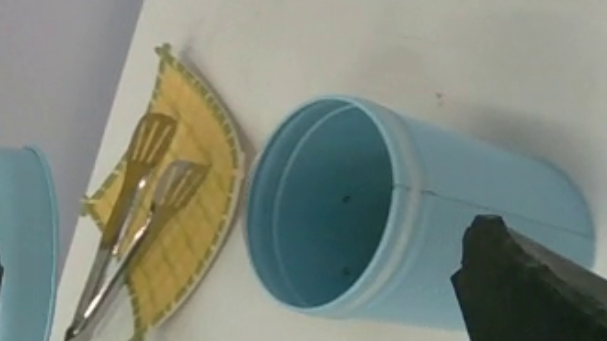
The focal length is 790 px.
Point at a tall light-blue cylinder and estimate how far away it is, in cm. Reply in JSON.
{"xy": [354, 206], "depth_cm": 44.8}
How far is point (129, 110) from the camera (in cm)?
90.3
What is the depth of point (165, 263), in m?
0.75
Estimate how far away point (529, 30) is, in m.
0.48
